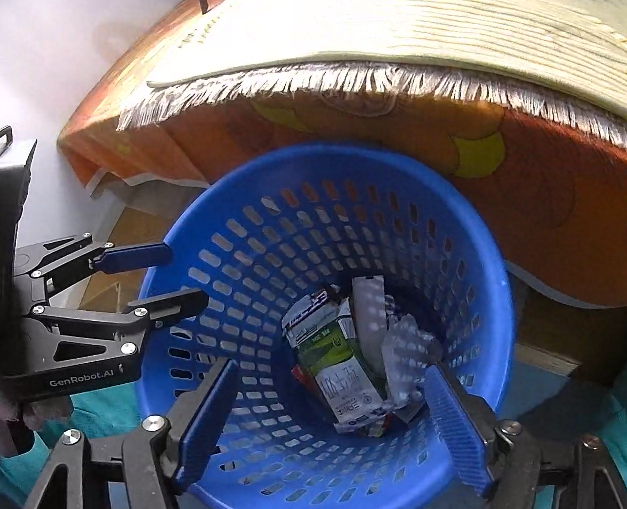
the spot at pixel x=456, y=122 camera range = 13.5 cm
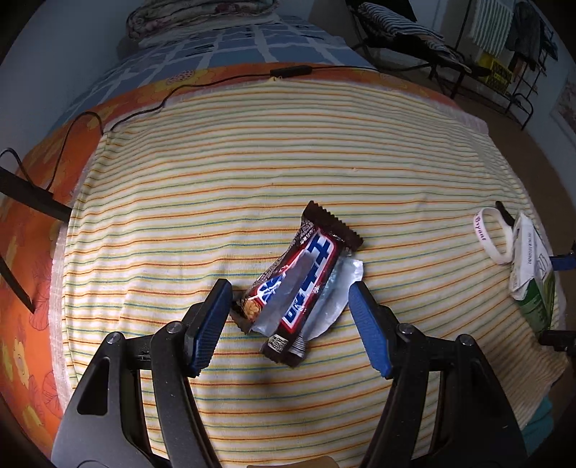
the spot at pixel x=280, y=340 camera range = 10.1 cm
